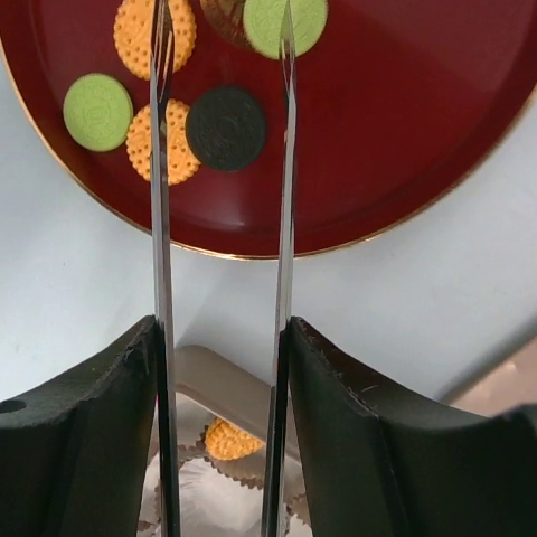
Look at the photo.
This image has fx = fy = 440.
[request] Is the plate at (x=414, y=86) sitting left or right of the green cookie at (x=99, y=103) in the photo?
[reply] Right
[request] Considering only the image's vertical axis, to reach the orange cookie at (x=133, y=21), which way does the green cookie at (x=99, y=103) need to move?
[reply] Up
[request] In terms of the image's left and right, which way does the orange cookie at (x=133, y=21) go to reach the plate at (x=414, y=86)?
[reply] Right
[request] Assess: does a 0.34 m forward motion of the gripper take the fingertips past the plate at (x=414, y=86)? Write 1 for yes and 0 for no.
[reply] 1
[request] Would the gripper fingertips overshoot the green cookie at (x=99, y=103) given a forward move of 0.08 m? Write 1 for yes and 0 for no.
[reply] 0
